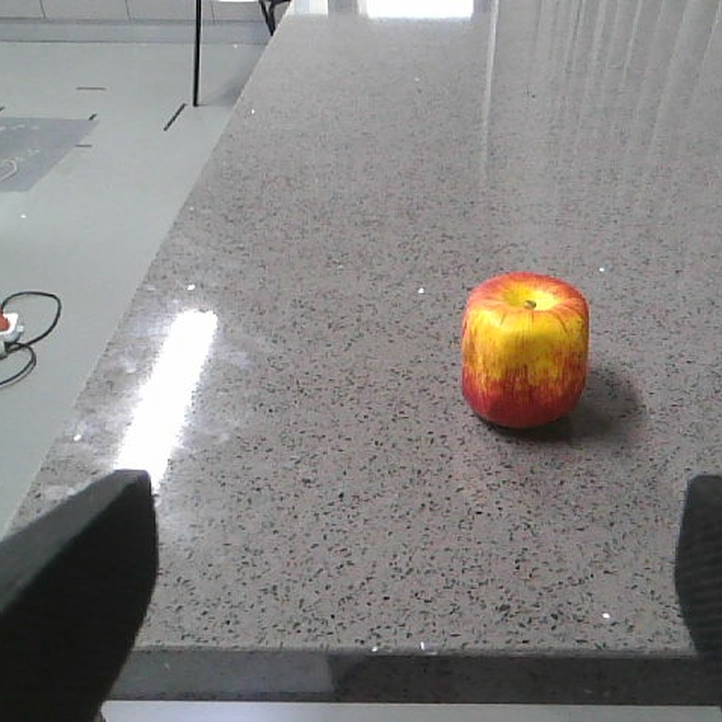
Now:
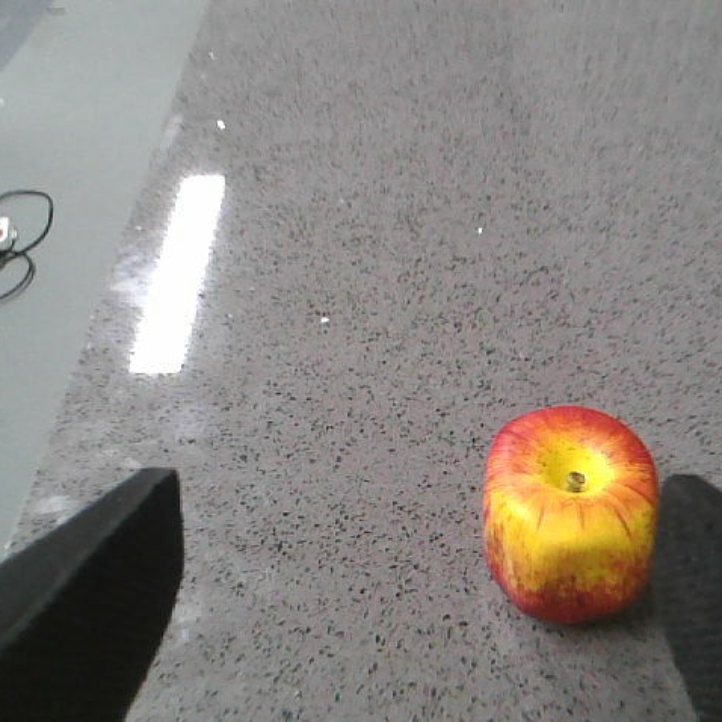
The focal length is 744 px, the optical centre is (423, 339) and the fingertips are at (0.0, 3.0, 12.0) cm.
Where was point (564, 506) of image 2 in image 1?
[520, 312]
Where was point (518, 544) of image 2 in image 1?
[487, 338]
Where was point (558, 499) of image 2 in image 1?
[516, 309]
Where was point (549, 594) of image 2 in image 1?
[508, 384]
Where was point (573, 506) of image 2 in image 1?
[527, 312]
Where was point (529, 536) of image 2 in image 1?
[494, 330]
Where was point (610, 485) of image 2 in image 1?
[554, 306]
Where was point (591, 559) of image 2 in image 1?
[539, 348]
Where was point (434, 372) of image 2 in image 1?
[425, 299]
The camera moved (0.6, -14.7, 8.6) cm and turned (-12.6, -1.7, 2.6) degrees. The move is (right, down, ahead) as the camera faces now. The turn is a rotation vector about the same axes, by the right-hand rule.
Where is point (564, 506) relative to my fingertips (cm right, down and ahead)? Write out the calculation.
Same point in image 1: (520, 312)
Lens distortion: small
Corrected for the turn = (520, 312) rotated by (12.6, 1.7, -2.6) degrees = (541, 139)
Parallax in y = 139 - 506 = -367 px
Pixels from centre = 139 - 339 = -200 px
Depth = (focal length * move down - pixels from centre * move ahead) / parallax = (744 * (-14.7) - (-200) * 8.6) / (-367) = (-10936.8 - (-1720)) / (-367) = -9216.8 / (-367) = 25.1 cm
Right of the camera = (x - centre x) * depth / focal length = (564 - 423) * 25.1 / 744 = 4.8 cm
Down from the camera = (y - centre y) * depth / focal length = (506 - 339) * 25.1 / 744 = 5.6 cm
Offset = (right, down, depth) - fingertips = (4.8, 5.6, 25.1) - (0.0, 3.0, 12.0) = (4.8, 2.6, 13.1) cm
Between the fingers? no
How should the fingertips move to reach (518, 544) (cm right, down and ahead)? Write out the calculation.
Same point in image 1: (487, 338)
Lens distortion: small
Corrected for the turn = (487, 338) rotated by (12.6, 1.7, -2.6) degrees = (507, 168)
Parallax in y = 168 - 544 = -376 px
Pixels from centre = 168 - 339 = -171 px
Depth = (focal length * move down - pixels from centre * move ahead) / parallax = (744 * (-14.7) - (-171) * 8.6) / (-376) = (-10936.8 - (-1470.6)) / (-376) = -9466.2 / (-376) = 25.2 cm
Right of the camera = (x - centre x) * depth / focal length = (518 - 423) * 25.2 / 744 = 3.2 cm
Down from the camera = (y - centre y) * depth / focal length = (544 - 339) * 25.2 / 744 = 6.9 cm
Offset = (right, down, depth) - fingertips = (3.2, 6.9, 25.2) - (0.0, 3.0, 12.0) = (3.2, 3.9, 13.2) cm
Between the fingers? no
